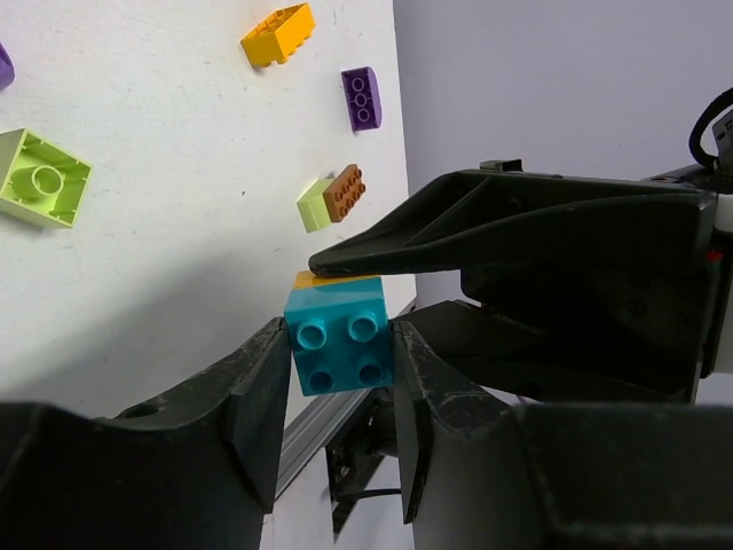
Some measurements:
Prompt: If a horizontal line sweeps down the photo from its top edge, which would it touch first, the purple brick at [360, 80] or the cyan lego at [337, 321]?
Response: The purple brick

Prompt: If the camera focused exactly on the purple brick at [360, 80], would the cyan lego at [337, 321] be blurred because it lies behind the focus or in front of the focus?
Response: In front of the focus

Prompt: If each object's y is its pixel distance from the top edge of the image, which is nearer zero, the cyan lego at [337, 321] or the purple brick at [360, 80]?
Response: The purple brick

